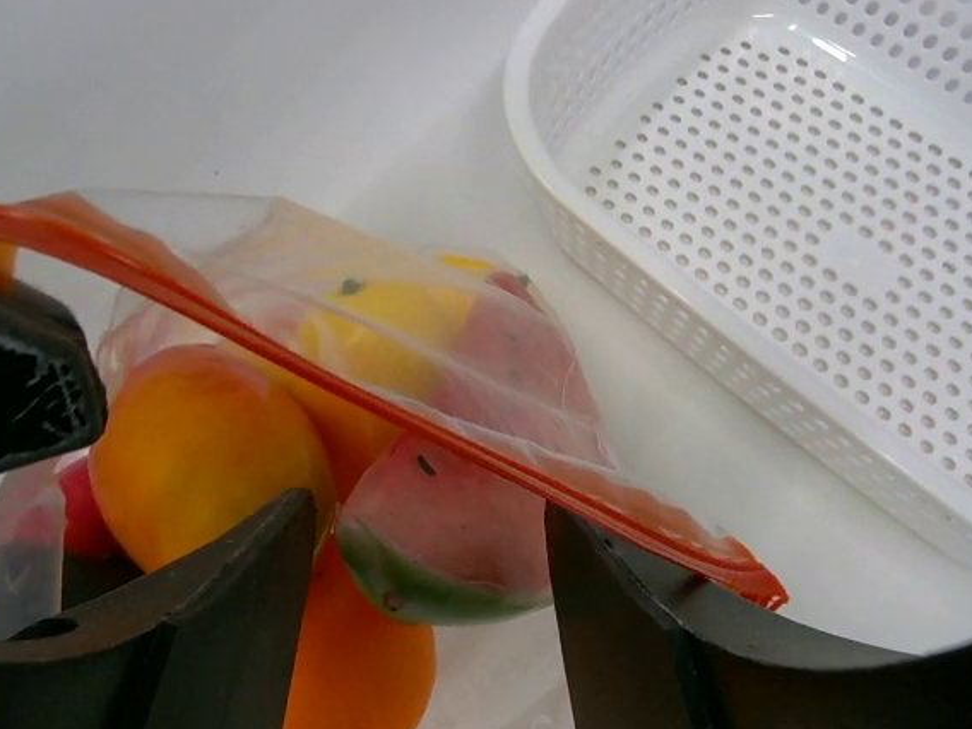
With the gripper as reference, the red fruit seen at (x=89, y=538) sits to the left.
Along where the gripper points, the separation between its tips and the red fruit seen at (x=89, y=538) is 0.006 metres.
